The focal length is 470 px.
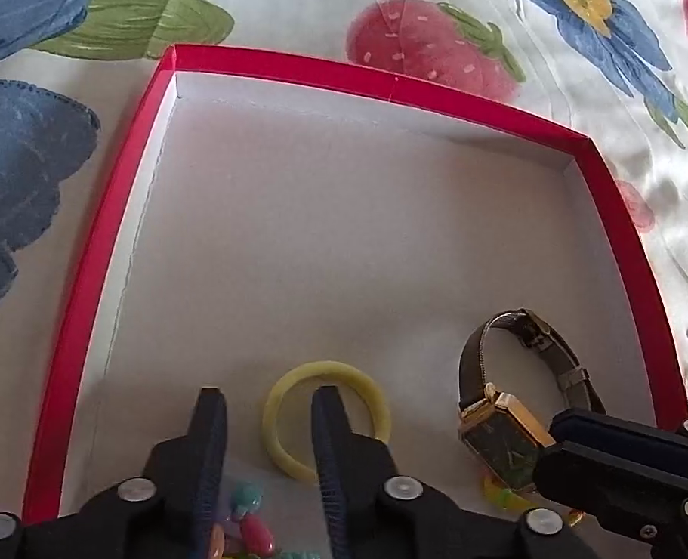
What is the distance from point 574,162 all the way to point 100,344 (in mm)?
238

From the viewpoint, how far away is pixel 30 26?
159mm

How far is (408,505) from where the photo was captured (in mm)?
75

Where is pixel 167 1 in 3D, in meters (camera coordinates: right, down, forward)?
(-0.089, -0.151, 0.204)

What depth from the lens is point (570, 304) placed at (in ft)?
0.619

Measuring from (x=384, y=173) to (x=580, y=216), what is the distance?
0.109 meters

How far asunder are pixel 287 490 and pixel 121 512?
59 millimetres

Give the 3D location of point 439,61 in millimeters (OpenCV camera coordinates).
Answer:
(59, -125, 246)

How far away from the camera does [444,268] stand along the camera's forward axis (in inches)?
6.94

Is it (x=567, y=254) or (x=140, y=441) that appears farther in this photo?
(x=567, y=254)

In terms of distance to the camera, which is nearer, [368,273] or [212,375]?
[212,375]

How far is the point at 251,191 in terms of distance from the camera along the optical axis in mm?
168

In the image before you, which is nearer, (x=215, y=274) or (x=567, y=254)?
(x=215, y=274)

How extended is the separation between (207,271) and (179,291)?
1.2 centimetres

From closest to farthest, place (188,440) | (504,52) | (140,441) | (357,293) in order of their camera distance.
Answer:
(188,440)
(140,441)
(357,293)
(504,52)

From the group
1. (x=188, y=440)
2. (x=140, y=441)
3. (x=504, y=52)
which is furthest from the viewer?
(x=504, y=52)

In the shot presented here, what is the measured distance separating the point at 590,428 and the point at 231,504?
0.346 feet

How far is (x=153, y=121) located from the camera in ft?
0.502

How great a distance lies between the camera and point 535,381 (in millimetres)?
164

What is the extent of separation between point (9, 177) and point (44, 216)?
0.023 meters

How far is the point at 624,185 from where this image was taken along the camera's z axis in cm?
25.7

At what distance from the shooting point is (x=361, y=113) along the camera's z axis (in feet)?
0.660

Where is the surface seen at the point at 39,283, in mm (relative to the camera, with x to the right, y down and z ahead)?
(-95, 1, 123)
